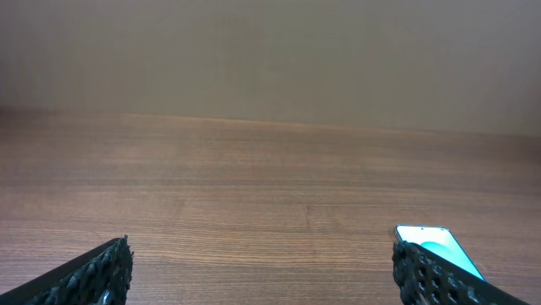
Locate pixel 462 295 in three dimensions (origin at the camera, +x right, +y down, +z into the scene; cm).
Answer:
(4.6, 3.4, 6.7)

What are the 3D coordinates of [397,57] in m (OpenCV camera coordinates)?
(0.255, -0.192, 0.568)

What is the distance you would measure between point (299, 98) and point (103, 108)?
0.420 metres

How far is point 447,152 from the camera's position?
0.566 m

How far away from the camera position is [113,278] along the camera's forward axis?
3.32 inches

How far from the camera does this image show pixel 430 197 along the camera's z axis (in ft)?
1.404

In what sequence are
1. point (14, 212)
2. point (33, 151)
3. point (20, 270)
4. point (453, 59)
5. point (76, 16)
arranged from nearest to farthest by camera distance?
point (20, 270) < point (14, 212) < point (33, 151) < point (76, 16) < point (453, 59)

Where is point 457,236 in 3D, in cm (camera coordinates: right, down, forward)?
(23.9, 10.8, 35.9)

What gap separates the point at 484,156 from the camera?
1.852 ft

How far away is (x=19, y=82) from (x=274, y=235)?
0.609 meters

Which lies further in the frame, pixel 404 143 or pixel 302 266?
pixel 404 143

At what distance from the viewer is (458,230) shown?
369 millimetres

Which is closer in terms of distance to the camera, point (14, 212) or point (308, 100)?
point (14, 212)

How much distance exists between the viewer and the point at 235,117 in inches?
24.36

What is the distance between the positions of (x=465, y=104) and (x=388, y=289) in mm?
528

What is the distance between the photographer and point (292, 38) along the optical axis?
0.542 m

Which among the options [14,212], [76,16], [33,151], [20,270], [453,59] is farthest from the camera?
[453,59]

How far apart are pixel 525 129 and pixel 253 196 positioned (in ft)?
2.290

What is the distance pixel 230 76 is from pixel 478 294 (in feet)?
1.832

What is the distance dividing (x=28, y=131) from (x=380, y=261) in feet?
2.000

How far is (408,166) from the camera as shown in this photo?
0.508 meters

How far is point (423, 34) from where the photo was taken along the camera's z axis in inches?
21.58
